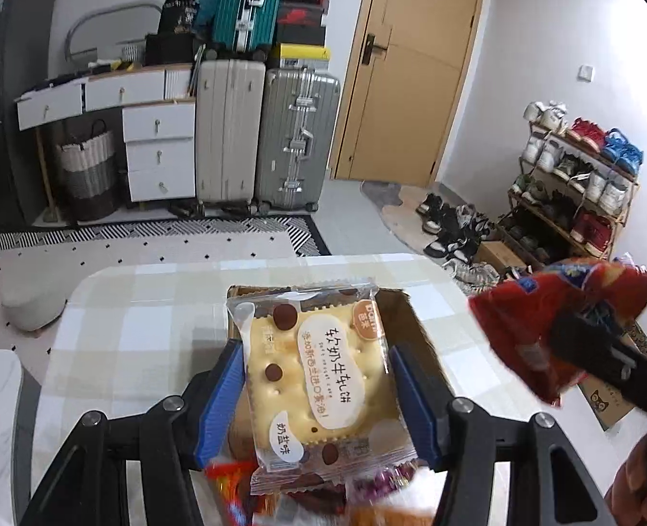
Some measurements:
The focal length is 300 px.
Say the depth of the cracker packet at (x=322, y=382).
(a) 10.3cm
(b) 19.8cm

(a)

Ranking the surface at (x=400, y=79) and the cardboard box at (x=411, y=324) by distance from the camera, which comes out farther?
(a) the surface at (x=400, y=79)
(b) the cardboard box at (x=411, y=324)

(a)

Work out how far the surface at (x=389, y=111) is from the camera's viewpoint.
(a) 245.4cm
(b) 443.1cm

(a)

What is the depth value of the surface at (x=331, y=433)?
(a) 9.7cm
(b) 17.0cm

(a)

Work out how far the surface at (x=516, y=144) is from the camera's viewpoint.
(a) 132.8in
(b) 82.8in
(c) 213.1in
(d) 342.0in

(b)

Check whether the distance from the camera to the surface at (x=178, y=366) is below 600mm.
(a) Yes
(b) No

(a)

